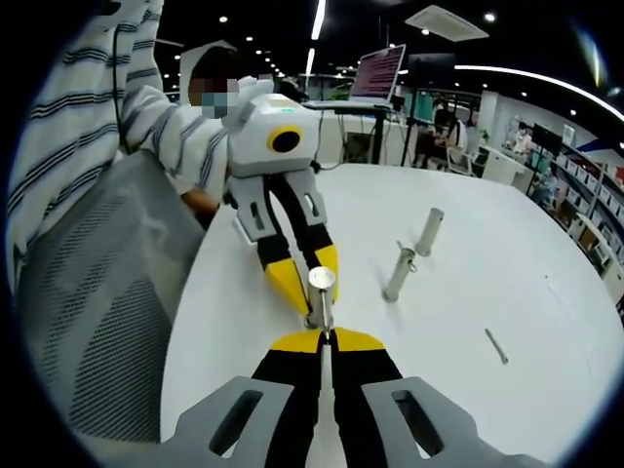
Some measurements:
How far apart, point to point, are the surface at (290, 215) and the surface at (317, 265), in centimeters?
5.7 cm

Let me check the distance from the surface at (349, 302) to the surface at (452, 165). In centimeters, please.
236.5 cm

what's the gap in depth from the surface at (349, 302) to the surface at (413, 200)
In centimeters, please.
19.1 cm

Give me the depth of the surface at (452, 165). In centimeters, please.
186.4 cm

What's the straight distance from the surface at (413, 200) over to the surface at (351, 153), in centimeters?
182.0 cm

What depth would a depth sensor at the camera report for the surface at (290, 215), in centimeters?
19.5 cm

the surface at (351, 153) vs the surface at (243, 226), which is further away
The surface at (351, 153)

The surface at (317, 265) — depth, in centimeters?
16.9 cm

